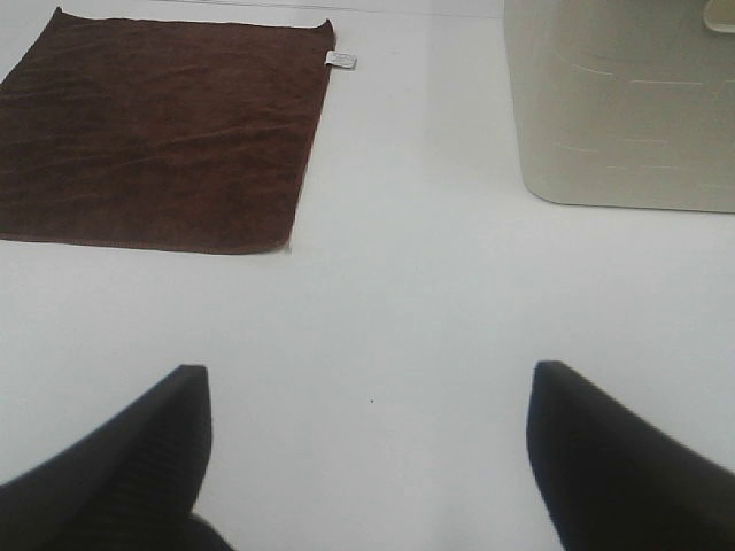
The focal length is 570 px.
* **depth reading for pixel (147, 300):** 0.410 m
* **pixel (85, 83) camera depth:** 0.557 m
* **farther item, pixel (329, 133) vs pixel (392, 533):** Pixel (329, 133)
